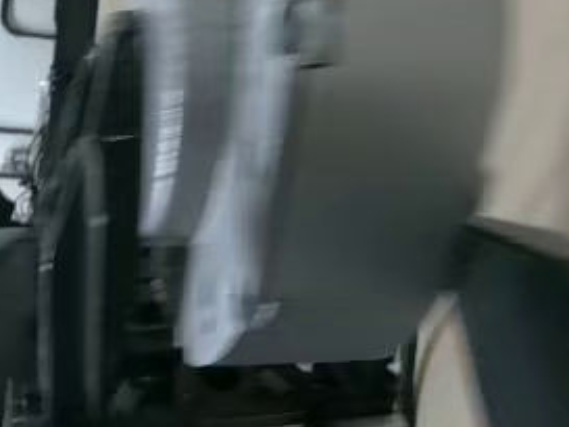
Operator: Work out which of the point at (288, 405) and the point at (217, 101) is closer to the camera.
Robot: That would be the point at (217, 101).
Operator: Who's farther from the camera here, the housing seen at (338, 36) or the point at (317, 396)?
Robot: That would be the point at (317, 396).
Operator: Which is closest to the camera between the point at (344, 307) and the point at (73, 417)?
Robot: The point at (344, 307) is nearer the lens.
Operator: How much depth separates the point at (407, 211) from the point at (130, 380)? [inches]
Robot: By about 2.0 inches.
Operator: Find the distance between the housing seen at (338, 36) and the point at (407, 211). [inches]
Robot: Somewhere around 0.8 inches.
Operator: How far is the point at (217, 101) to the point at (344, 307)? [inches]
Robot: approx 1.1 inches
